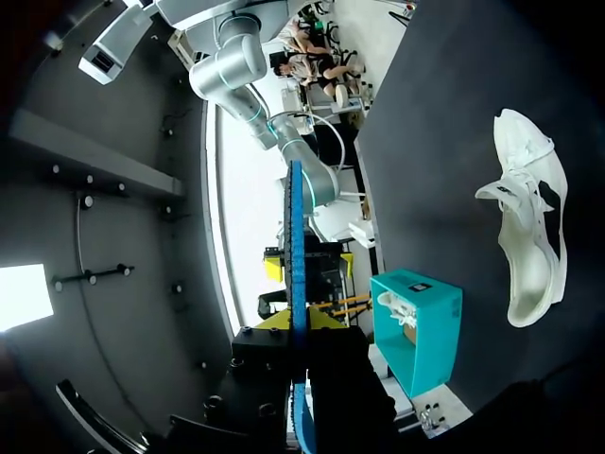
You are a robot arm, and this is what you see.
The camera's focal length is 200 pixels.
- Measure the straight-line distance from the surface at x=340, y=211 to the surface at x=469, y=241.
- ~291.9 cm.
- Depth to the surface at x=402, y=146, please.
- ~53.0 cm.
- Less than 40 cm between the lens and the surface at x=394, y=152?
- No.
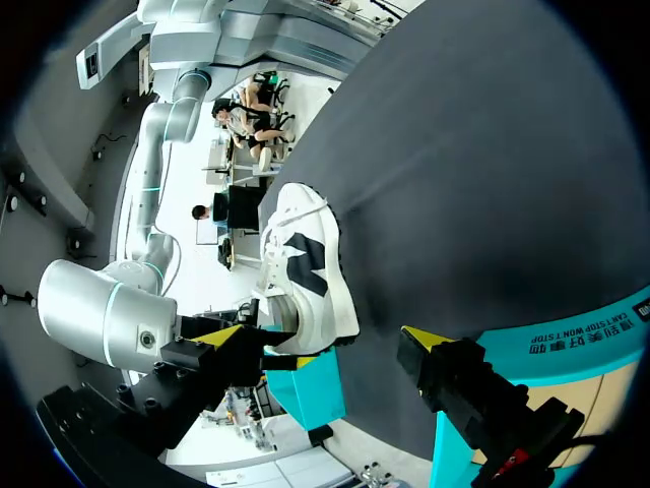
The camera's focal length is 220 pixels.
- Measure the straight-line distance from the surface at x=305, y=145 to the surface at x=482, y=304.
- ~69.3 cm.
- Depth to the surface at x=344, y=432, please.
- ~181.3 cm.
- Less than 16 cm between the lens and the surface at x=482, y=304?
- No.
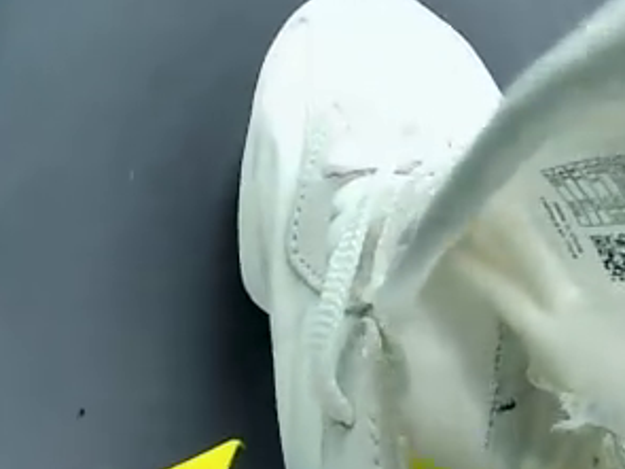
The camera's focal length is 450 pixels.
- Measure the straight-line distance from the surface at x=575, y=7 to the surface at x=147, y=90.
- ~24.4 cm.
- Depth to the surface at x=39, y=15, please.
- ~19.7 cm.
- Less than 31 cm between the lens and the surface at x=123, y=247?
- Yes.
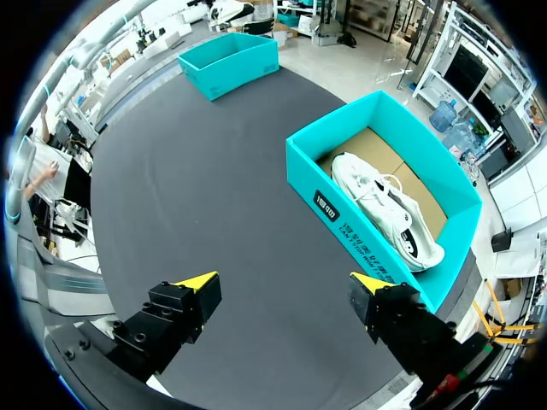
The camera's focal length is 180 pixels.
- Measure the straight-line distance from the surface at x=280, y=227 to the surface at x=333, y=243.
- ~11.2 cm.
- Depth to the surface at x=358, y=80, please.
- ~170.3 cm.
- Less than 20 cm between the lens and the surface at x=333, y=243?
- No.
